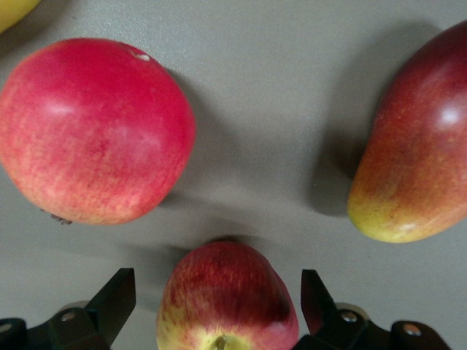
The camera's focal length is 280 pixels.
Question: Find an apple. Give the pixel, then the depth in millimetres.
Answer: (227, 299), 127 mm

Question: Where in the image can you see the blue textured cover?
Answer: I can't answer that: there isn't a blue textured cover in the photo.

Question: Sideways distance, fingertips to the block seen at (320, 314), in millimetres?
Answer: I can't spot any block.

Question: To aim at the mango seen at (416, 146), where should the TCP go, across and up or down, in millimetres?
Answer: 92 mm to the right; 80 mm up

